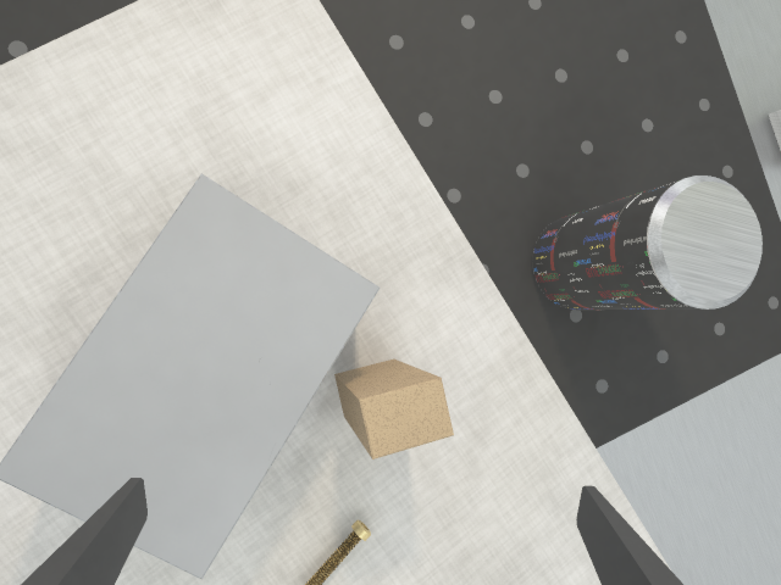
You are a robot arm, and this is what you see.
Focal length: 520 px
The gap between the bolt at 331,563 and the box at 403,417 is 2.5 inches.
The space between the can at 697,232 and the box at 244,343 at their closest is 4.9 inches.
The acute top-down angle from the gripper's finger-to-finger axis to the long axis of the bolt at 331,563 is 47 deg.
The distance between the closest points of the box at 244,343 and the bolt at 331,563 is 2.7 inches.
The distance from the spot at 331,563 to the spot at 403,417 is 5.5 inches.
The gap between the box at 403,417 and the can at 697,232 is 4.4 inches.
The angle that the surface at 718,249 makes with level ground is 0 deg.
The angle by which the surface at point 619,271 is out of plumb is 0 deg.
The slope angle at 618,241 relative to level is 90 deg.
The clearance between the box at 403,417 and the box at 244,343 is 0.6 inches.
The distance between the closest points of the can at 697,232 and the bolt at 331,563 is 7.6 inches.
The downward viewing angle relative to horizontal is 77 deg.
